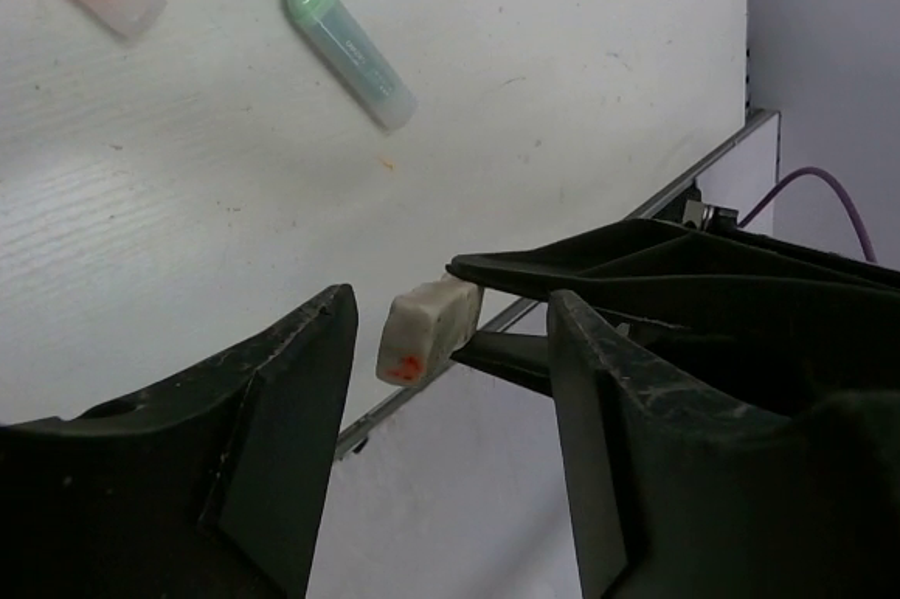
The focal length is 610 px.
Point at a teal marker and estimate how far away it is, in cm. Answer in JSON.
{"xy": [315, 8], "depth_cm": 28.1}
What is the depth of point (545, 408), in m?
0.51
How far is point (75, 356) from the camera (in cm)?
25.4
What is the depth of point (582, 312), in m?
0.12
